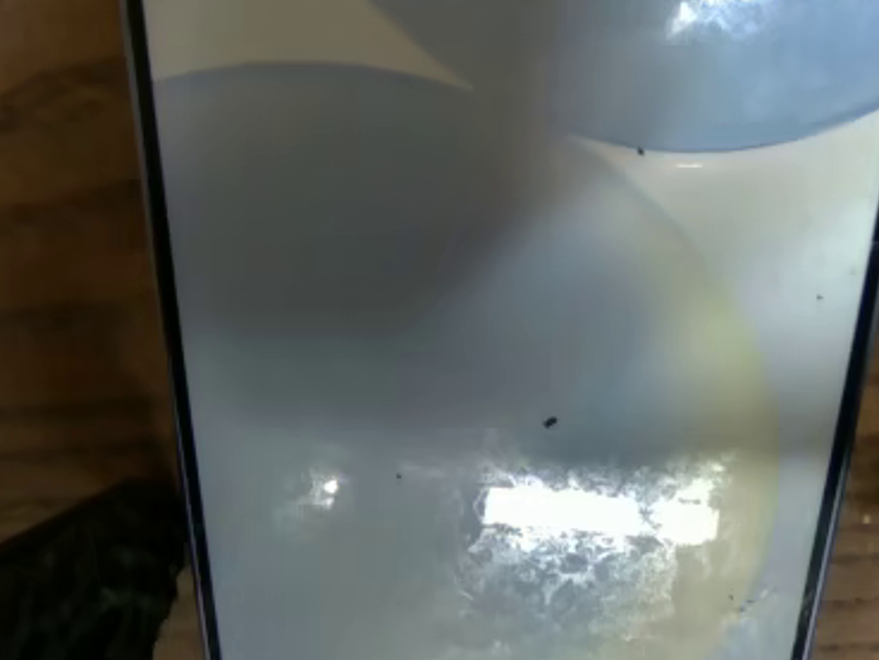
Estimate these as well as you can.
Question: How do I reposition the tool tip sideways and up or down so it's aimed at the phone @ (526,113)? Measure in centimeters.
Answer: left 0.1 cm, up 5.1 cm

Question: What's the distance from my viewpoint to the phone @ (526,113)? Measure in centimeters.
Answer: 7.5 cm

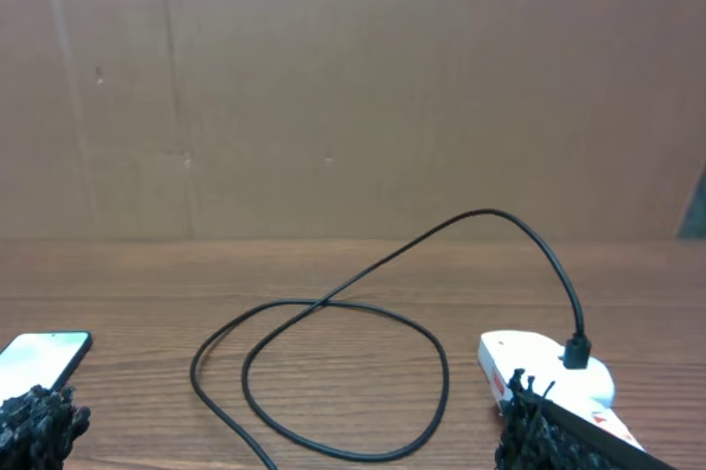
Question: What's the distance from my viewpoint to the phone @ (39,359)? Measure in centimeters.
Answer: 40.1 cm

